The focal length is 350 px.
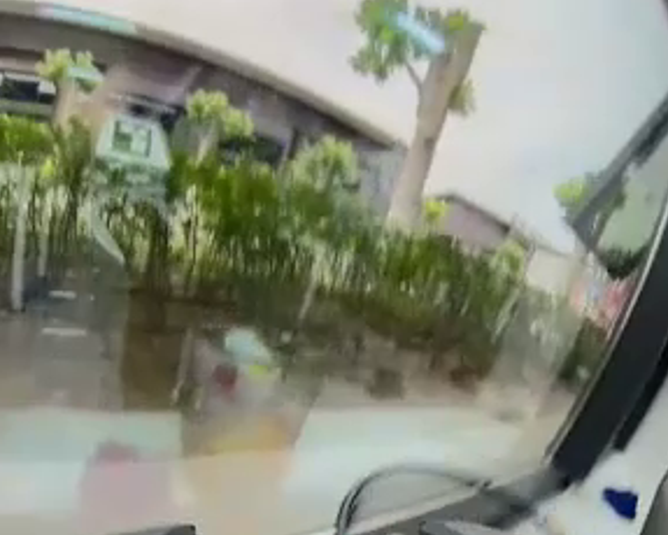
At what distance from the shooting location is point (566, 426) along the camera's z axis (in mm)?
852

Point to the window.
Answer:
[159,191]

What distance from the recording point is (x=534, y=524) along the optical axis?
56.1 cm

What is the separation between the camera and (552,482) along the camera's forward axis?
2.339 feet

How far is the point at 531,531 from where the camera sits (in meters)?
0.539

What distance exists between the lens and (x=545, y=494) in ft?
2.181

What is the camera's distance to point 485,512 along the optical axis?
51.0 centimetres

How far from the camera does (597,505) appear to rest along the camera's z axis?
0.695m
